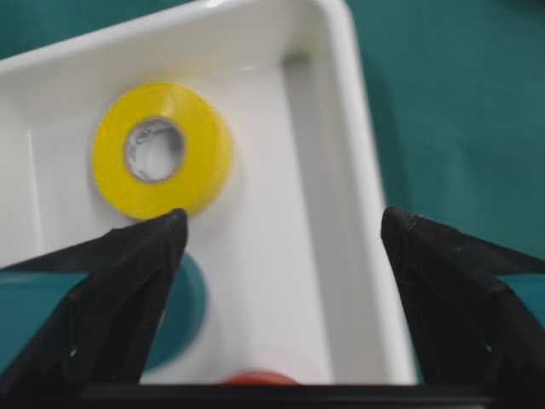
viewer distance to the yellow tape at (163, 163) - 30.5 cm.
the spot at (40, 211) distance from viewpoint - 32.1 cm.
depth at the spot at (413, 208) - 26.9 cm.
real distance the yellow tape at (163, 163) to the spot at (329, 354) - 13.7 cm.
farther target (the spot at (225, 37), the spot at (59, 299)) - The spot at (225, 37).
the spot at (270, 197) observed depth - 28.7 cm.
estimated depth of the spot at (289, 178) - 28.6 cm.
